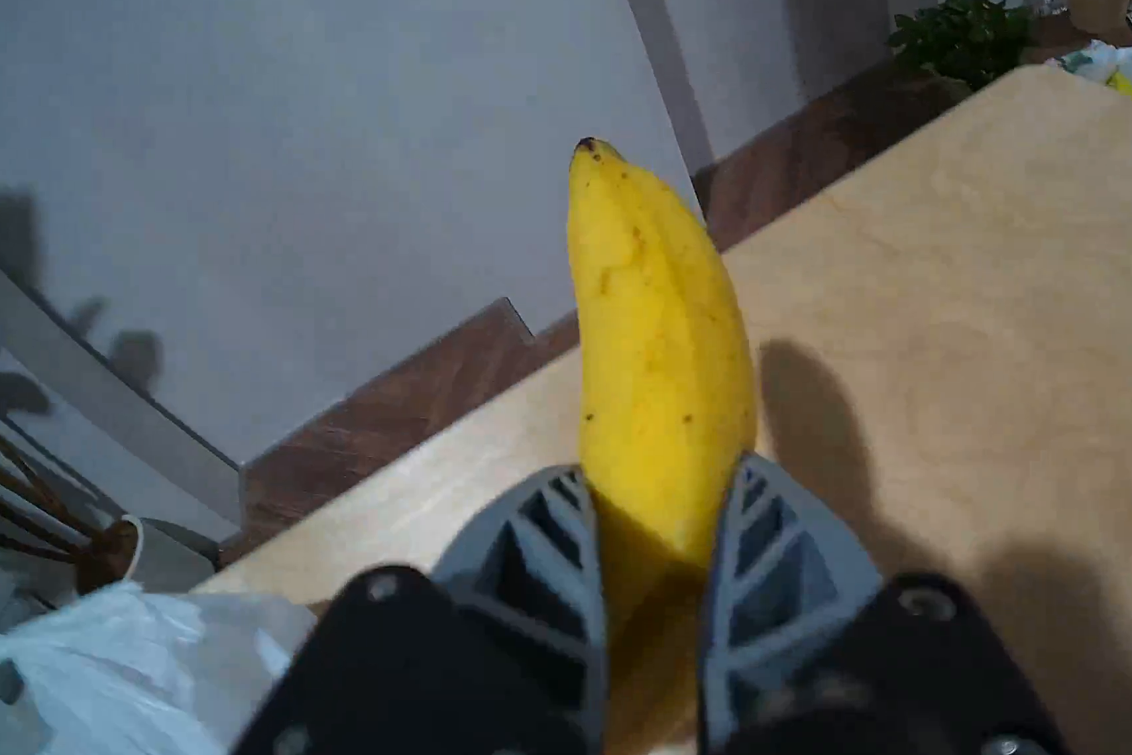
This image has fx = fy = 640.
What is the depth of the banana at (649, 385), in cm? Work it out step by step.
Real size: about 3.2 cm
Endpoints: (582, 389), (753, 379)
Size in pixels = sqrt((753 - 582)^2 + (389 - 379)^2) = 171 px
Depth = focal length * real size / size in pixels = 640 * 3.2 / 171 = 12.0 cm
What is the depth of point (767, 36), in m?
1.606
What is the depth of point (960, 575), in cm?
20.5
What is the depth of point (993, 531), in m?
0.211
